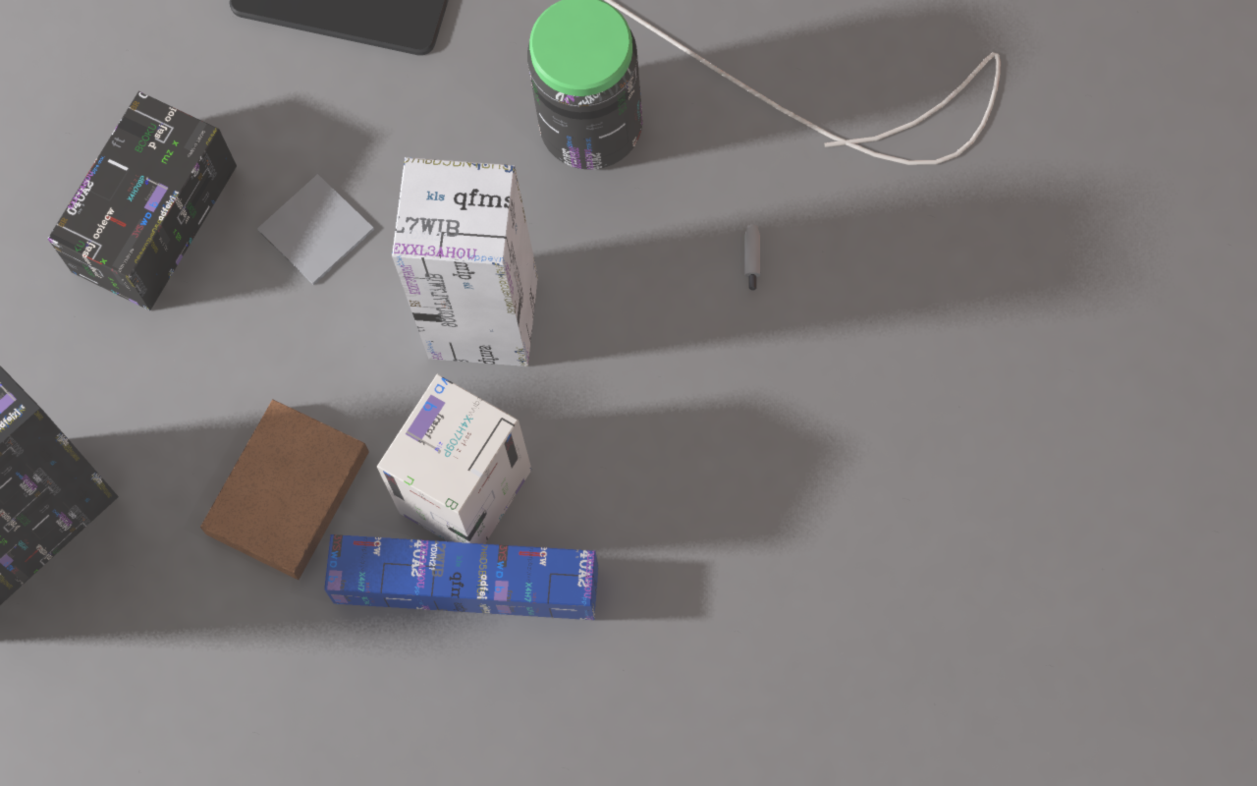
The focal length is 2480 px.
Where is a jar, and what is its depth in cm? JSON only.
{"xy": [585, 83], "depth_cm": 170.3}
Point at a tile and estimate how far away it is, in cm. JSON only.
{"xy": [315, 229], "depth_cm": 182.4}
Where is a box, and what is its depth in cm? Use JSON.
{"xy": [456, 464], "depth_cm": 164.3}
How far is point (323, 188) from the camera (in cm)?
183.4
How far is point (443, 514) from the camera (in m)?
1.67
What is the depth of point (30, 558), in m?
1.73
